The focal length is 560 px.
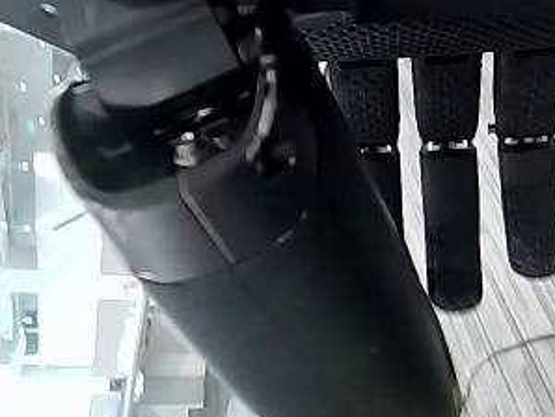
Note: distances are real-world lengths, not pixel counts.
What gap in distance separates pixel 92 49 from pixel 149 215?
0.018 metres

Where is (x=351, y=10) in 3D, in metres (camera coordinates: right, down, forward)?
(0.008, -0.023, 0.063)

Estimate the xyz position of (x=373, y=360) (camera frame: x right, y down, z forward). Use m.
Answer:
(0.012, 0.019, 0.070)

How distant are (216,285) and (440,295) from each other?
4.09 inches

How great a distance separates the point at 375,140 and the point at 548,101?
0.138ft

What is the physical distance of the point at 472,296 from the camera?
0.494ft

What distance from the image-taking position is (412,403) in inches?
2.93

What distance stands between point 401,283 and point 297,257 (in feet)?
0.052

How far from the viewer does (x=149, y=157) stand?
0.207 ft

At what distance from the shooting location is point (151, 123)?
6.5 cm

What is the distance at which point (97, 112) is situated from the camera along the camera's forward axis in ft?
0.221

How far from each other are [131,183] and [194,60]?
0.047 ft

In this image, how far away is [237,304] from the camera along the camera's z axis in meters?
0.066

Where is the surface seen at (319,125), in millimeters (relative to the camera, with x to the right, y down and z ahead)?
(5, -9, 63)

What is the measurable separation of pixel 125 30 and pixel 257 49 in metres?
0.013

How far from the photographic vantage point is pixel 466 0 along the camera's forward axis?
0.193 ft

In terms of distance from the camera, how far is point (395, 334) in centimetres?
7.1

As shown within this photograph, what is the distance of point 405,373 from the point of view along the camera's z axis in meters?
0.073
